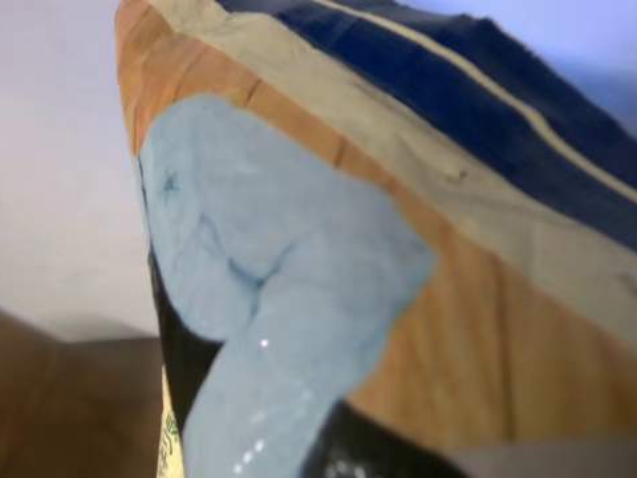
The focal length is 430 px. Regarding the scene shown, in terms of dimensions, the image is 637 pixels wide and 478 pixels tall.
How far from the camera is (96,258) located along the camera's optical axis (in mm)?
406

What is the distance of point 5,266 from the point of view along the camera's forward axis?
50.0 cm

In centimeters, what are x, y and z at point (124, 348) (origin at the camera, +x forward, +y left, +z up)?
(59.6, 27.9, -15.7)

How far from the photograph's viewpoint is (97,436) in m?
0.497

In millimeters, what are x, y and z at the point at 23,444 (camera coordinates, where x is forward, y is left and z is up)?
(614, 446, -310)

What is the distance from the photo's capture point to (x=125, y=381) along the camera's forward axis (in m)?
0.535

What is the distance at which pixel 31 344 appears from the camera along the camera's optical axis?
2.341 ft

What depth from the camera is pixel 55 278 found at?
19.07 inches

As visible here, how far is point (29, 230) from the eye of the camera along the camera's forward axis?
39.8 cm

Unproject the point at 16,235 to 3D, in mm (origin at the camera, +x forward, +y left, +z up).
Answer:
(418, 311, 3)

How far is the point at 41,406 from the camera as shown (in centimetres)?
65.1

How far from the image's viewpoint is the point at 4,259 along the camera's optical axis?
0.480 m
